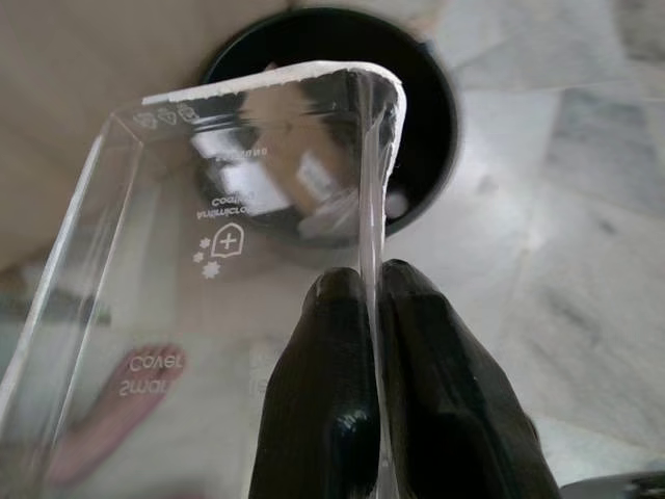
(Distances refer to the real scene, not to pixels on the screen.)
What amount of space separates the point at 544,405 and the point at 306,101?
67.0cm

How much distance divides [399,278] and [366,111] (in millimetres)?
60

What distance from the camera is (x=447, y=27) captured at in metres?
0.844

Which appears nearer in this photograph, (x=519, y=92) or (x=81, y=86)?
(x=81, y=86)

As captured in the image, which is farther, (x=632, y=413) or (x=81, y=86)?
(x=632, y=413)

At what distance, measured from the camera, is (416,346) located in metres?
0.066

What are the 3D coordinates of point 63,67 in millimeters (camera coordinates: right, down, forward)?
(-271, -178, 416)

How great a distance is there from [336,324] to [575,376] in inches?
28.36

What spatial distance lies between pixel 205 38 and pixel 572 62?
0.710 meters

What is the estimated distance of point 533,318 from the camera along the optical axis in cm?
68.2

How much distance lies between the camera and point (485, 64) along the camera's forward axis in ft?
2.713

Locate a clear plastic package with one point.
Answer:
(219, 261)

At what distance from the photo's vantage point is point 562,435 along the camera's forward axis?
63.3 cm

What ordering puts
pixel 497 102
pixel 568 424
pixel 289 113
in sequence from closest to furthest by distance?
pixel 289 113
pixel 568 424
pixel 497 102

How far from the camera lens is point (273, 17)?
501 mm

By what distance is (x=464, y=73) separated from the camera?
2.698 ft

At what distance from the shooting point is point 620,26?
2.775 feet

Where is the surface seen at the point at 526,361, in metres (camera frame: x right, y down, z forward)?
(0.293, 0.178, 0.662)
